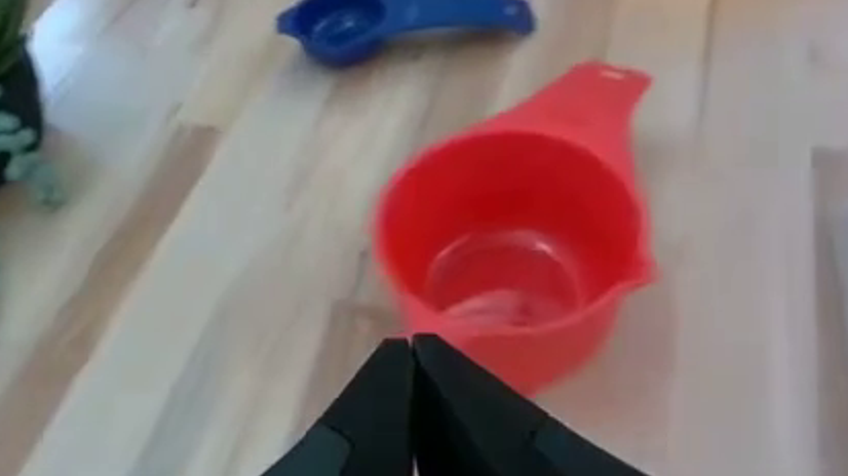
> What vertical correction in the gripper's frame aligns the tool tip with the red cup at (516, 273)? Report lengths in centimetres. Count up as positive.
-3.7
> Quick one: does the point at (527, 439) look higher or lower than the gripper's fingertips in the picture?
lower
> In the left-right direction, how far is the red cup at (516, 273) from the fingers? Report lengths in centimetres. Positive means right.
+5.2
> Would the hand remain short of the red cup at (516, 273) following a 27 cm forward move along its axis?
no
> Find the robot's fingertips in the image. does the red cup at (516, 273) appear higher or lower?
higher
